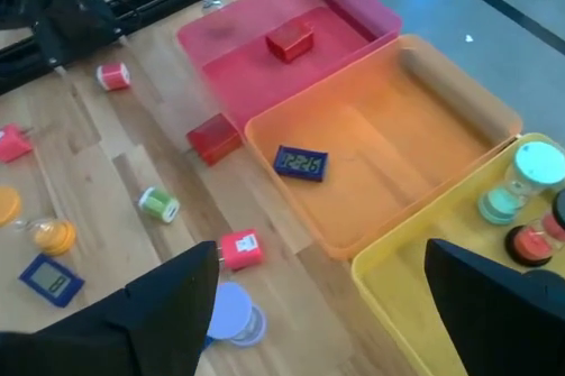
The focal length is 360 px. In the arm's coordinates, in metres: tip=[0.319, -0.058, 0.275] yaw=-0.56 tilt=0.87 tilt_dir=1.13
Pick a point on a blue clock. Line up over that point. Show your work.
Blue clock: at (52, 280)
Going straight down, the gripper lands at: (344, 348)
Offset right in the image ≈ -0.319 m
Offset up in the image ≈ 0.068 m
Image right, in the arm's axes = (cos(yaw), sin(yaw)) = (cos(-0.56), sin(-0.56)) = (0.847, -0.531)
Image up, in the arm's axes = (-sin(yaw), cos(yaw)) = (0.531, 0.847)
Move = offset right × image right + offset up × image up = -0.319 × (0.847, -0.531) + 0.068 × (0.531, 0.847) = (-0.234, 0.227) m
Goal = tip + move = (0.319, -0.058) + (-0.234, 0.227) = (0.085, 0.169) m
Length of the move = √((-0.234)² + 0.227²) = 0.326 m
Lined up to begin with (within 0.02 m)? 0.326 ≥ 0.02, so no
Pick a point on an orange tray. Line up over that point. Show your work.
Orange tray: at (408, 124)
Going straight down, the gripper lands at: (344, 348)
Offset right in the image ≈ 0.099 m
Offset up in the image ≈ 0.267 m
Image right, in the arm's axes = (cos(yaw), sin(yaw)) = (cos(-0.56), sin(-0.56)) = (0.847, -0.531)
Image up, in the arm's axes = (-sin(yaw), cos(yaw)) = (0.531, 0.847)
Move = offset right × image right + offset up × image up = 0.099 × (0.847, -0.531) + 0.267 × (0.531, 0.847) = (0.226, 0.174) m
Goal = tip + move = (0.319, -0.058) + (0.226, 0.174) = (0.545, 0.116) m
Length of the move = √(0.226² + 0.174²) = 0.285 m
Lined up to begin with (within 0.02 m)? 0.285 ≥ 0.02, so no
